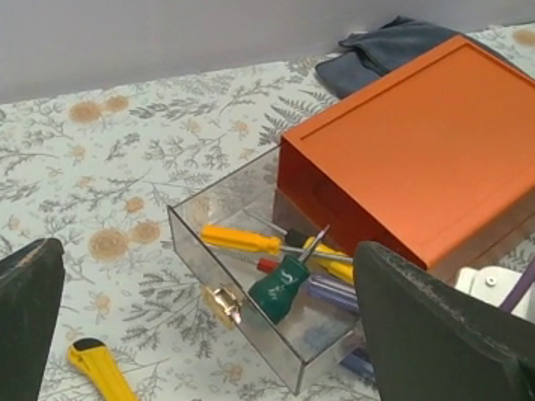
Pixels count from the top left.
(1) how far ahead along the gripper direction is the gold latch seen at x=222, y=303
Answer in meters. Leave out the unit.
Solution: 0.126
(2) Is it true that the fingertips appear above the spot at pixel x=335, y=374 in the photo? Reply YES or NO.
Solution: YES
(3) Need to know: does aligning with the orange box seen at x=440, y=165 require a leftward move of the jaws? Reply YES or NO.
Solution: NO
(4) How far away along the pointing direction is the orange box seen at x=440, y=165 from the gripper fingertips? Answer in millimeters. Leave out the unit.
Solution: 234
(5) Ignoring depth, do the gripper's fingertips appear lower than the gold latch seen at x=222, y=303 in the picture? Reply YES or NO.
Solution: NO
